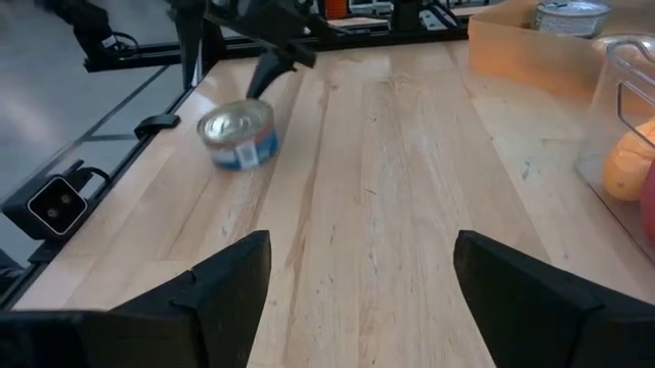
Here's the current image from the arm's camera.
Query: How far does the hand need to go straight ahead to be even with the orange at (630, 156)?
A: 0.145 metres B: 0.069 metres C: 0.210 metres D: 0.100 metres
Result: A
Query: find the forward offset of the can at (237, 133) from the fingertips along the tool axis
A: 0.252 metres B: 0.104 metres C: 0.162 metres
Result: A
Query: Is the orange at (630, 156) leftward or rightward of the gripper?
A: left B: right
Result: B
